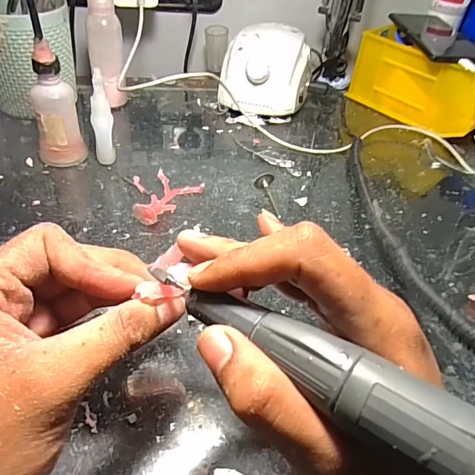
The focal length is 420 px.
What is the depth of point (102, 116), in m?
0.388
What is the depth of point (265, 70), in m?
0.494
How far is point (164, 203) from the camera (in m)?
0.369
